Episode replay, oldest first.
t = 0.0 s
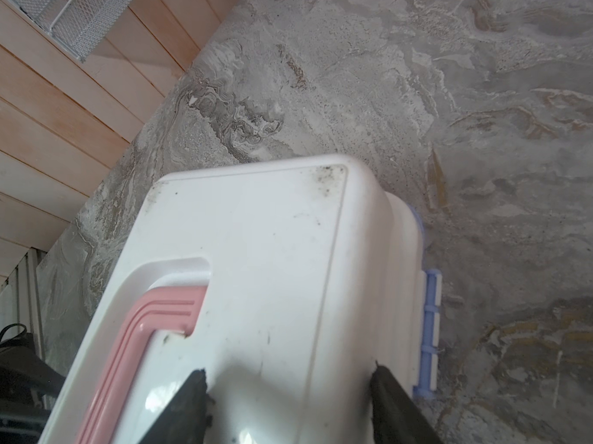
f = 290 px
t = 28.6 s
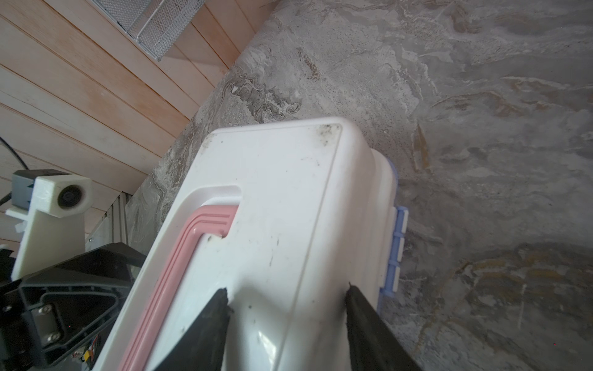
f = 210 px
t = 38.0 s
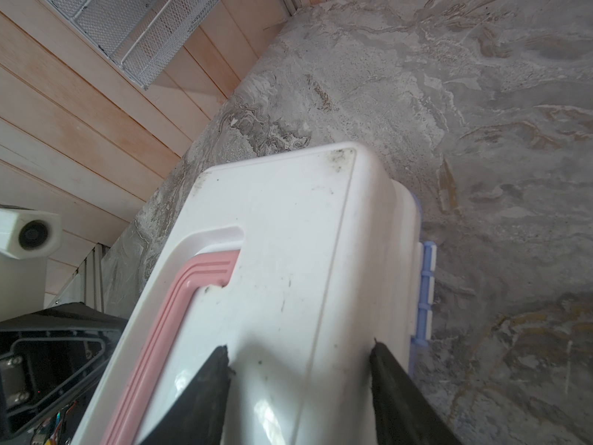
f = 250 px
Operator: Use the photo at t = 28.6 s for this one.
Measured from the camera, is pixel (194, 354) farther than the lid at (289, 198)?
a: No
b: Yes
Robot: a
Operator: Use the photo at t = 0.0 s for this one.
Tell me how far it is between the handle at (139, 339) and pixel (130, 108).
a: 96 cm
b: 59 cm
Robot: b
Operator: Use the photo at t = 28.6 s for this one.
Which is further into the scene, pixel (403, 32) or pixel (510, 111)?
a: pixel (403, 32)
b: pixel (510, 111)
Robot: a
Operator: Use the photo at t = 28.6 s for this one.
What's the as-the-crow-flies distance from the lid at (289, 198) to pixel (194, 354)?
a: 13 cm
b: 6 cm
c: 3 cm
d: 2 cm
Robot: b
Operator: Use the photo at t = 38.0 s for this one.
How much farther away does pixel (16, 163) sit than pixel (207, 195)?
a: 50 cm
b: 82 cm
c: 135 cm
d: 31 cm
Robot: d
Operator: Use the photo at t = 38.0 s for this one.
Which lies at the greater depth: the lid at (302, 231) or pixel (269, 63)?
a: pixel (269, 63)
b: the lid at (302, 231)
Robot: a
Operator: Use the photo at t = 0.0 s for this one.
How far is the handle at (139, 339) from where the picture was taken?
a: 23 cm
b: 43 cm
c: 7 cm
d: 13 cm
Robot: d
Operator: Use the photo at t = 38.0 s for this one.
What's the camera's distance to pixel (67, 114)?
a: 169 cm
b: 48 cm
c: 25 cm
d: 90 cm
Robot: b
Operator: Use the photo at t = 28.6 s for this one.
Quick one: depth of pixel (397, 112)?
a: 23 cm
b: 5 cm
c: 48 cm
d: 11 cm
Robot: a
